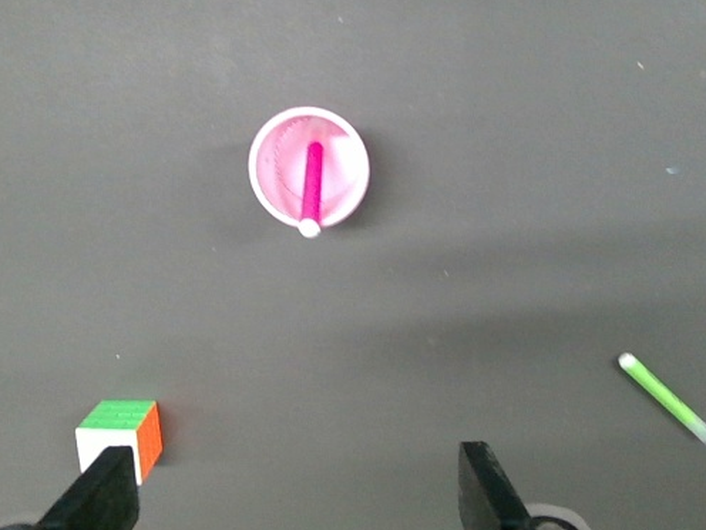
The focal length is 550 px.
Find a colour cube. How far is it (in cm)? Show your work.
Position in the image: (120, 433)
Edges: (76, 443), (162, 443)
Span in pixels = 162 − 76 = 86 px
True span ≈ 8.7 cm
Distance from the camera = focal length × true span ÷ span in pixels = 550 × 8.7 ÷ 86 = 55.6 cm
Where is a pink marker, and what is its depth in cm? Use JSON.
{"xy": [311, 184], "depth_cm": 43.2}
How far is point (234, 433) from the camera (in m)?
0.590
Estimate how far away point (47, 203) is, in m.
0.532
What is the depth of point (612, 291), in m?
0.528
